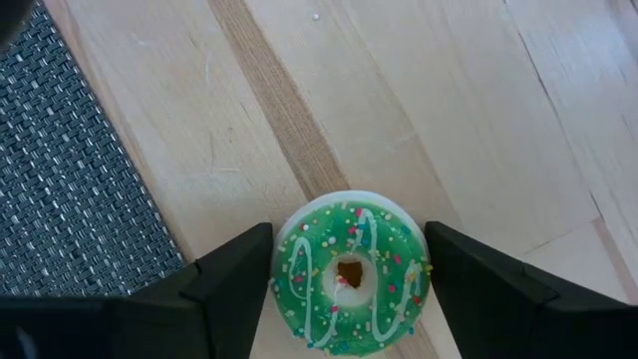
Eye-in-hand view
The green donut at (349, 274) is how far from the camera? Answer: 92 mm.
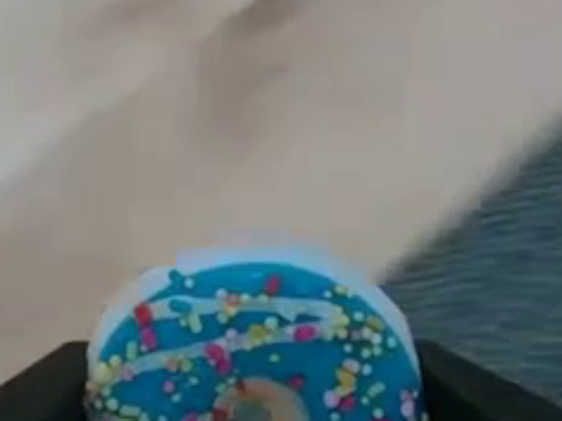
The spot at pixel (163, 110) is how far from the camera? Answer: 183 mm.
